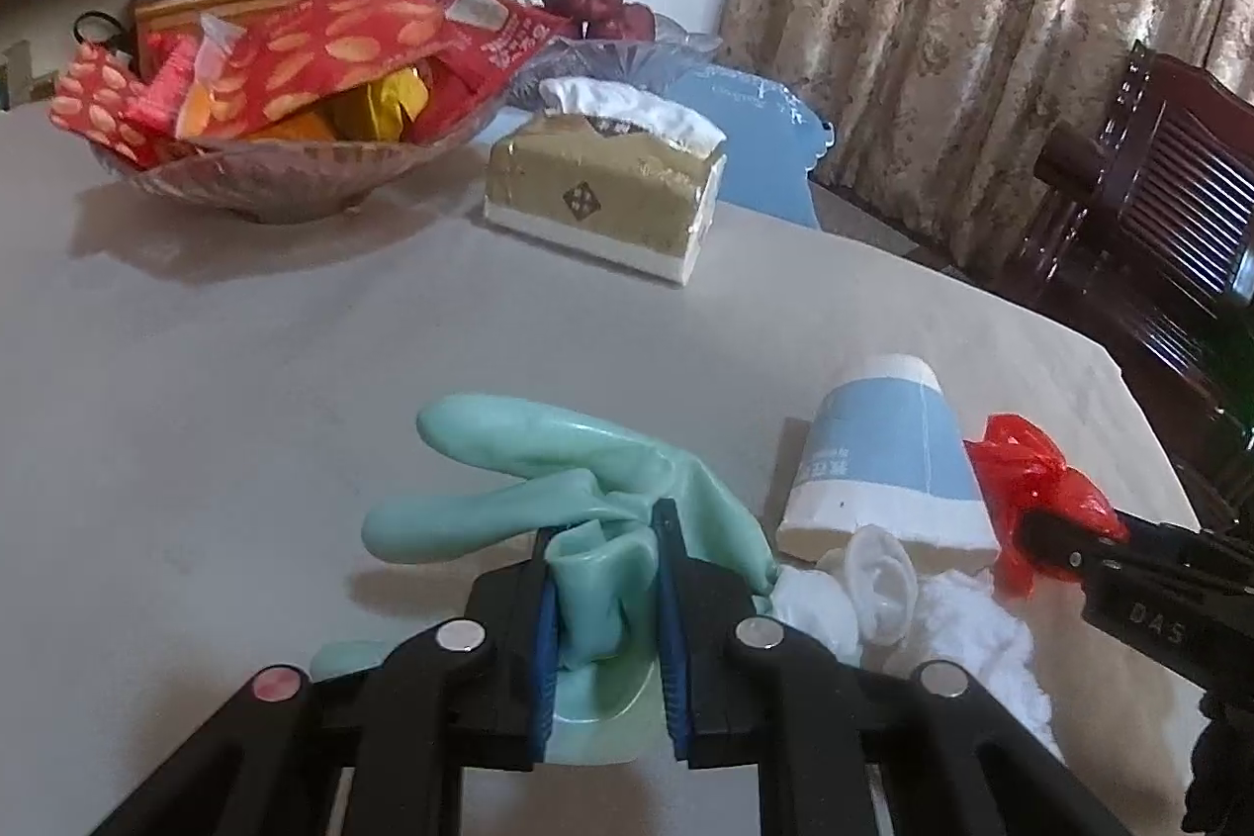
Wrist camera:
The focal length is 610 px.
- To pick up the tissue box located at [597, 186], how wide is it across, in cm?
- 7.4 centimeters
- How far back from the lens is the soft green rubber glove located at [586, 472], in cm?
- 12.0 centimeters
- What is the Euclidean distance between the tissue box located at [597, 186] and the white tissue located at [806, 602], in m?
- 0.234 meters
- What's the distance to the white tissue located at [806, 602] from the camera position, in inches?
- 4.7 inches
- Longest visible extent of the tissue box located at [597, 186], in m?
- 0.121 meters
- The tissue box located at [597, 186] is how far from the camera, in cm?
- 30.0 centimeters
